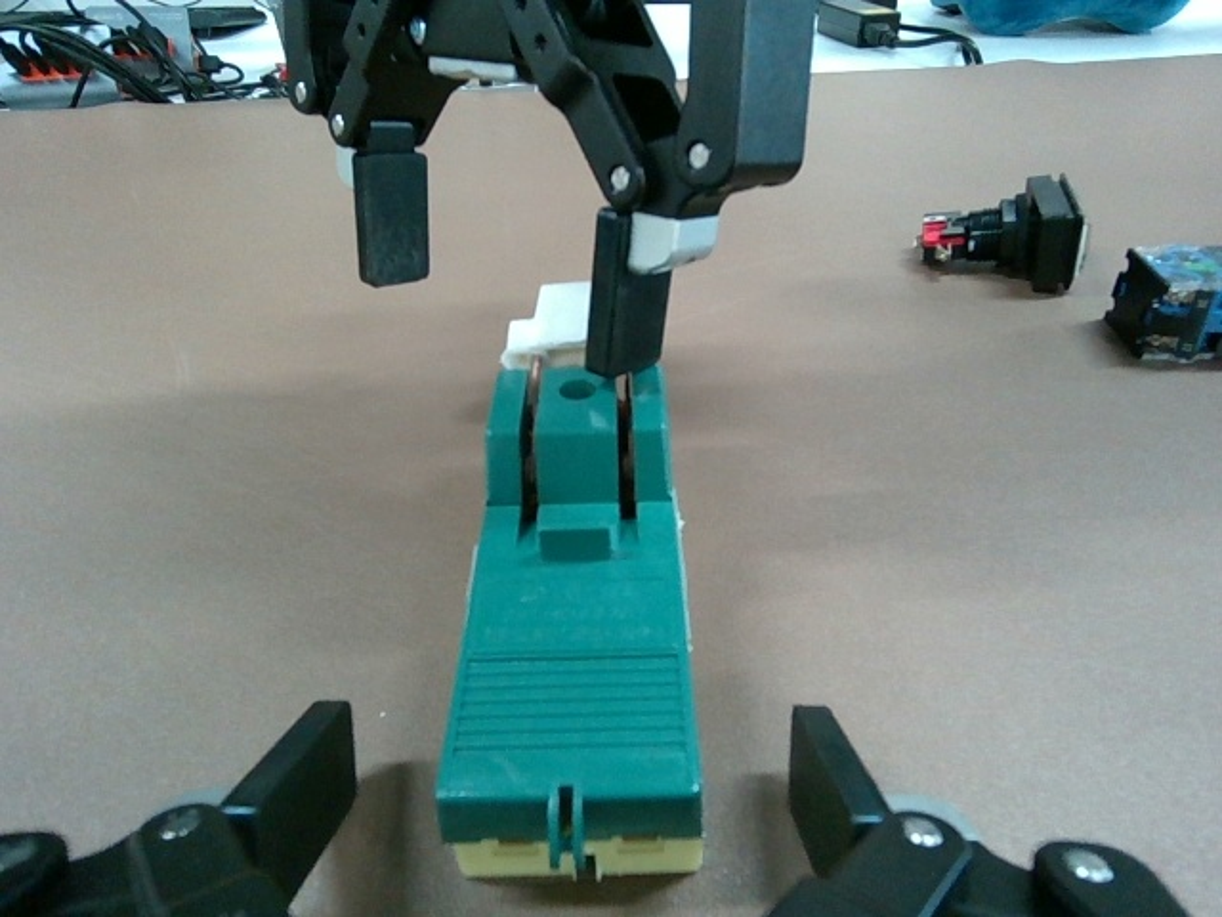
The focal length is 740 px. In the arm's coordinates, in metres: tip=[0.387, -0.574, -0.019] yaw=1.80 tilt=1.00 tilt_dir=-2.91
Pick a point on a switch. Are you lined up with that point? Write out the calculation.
Switch: pixel (575, 633)
Going straight down, the gripper lands at: (570, 746)
Offset right in the image ≈ 0.004 m
Offset up in the image ≈ -0.003 m
Image right, in the arm's axes = (cos(yaw), sin(yaw)) = (cos(1.80), sin(1.80)) = (-0.227, 0.974)
Image up, in the arm's axes = (-sin(yaw), cos(yaw)) = (-0.974, -0.227)
Move = offset right × image right + offset up × image up = 0.004 × (-0.227, 0.974) + (-0.003) × (-0.974, -0.227) = (0.002, 0.005) m
Goal = tip + move = (0.387, -0.574) + (0.002, 0.005) = (0.389, -0.569) m
Length of the move = √(0.002² + 0.005²) = 0.005 m
Lined up (within 0.02 m)? 0.005 < 0.02, so yes
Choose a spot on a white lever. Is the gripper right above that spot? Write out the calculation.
White lever: pixel (556, 316)
Going straight down, the gripper lands at: (570, 746)
Offset right in the image ≈ -0.003 m
Offset up in the image ≈ 0.086 m
Image right, in the arm's axes = (cos(yaw), sin(yaw)) = (cos(1.80), sin(1.80)) = (-0.227, 0.974)
Image up, in the arm's axes = (-sin(yaw), cos(yaw)) = (-0.974, -0.227)
Move = offset right × image right + offset up × image up = -0.003 × (-0.227, 0.974) + 0.086 × (-0.974, -0.227) = (-0.083, -0.022) m
Goal = tip + move = (0.387, -0.574) + (-0.083, -0.022) = (0.304, -0.596) m
Length of the move = √((-0.083)² + (-0.022)²) = 0.086 m
Lined up (within 0.02 m)? 0.086 ≥ 0.02, so no
